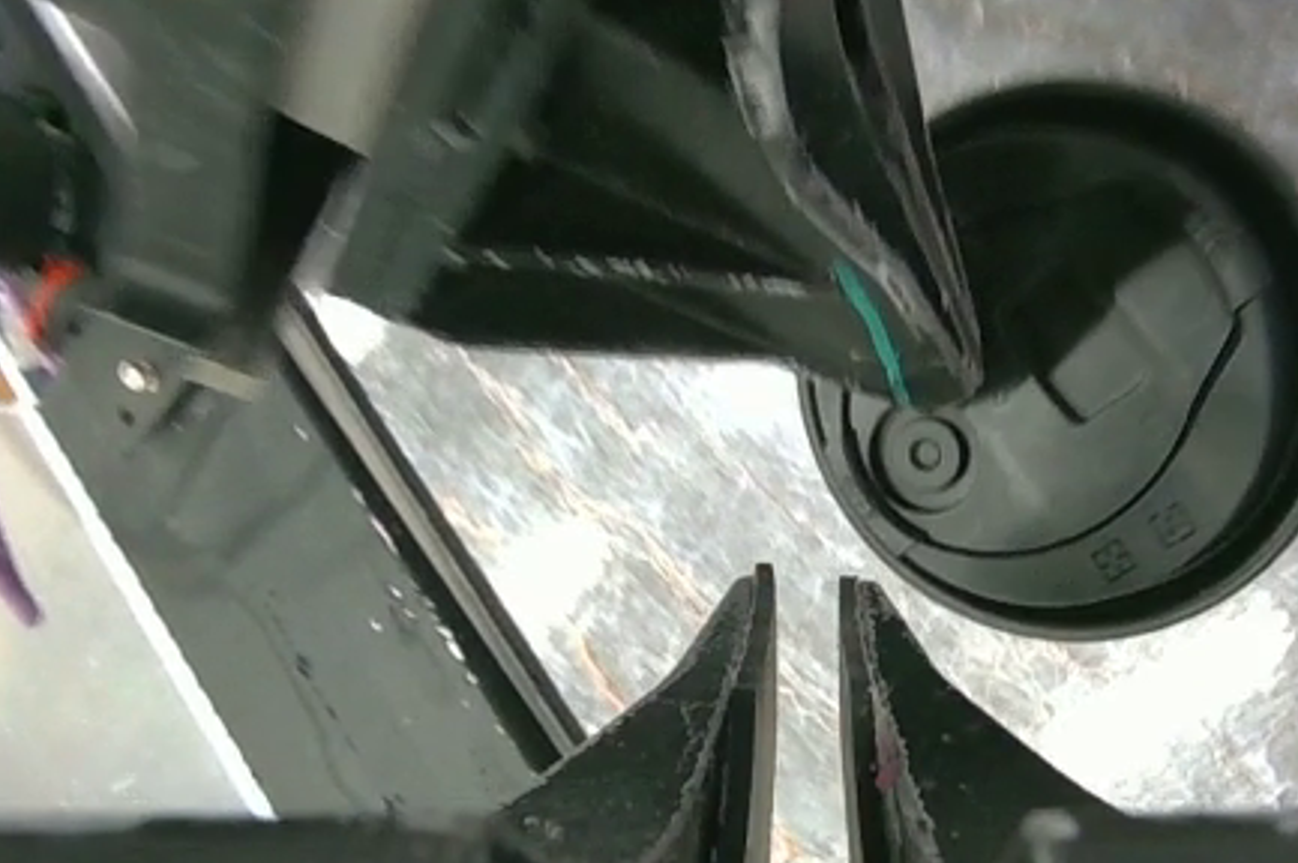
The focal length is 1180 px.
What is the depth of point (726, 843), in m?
0.084
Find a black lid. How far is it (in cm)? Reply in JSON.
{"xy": [1149, 441], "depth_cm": 16.8}
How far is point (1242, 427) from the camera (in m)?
0.162
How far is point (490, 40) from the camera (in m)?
0.084
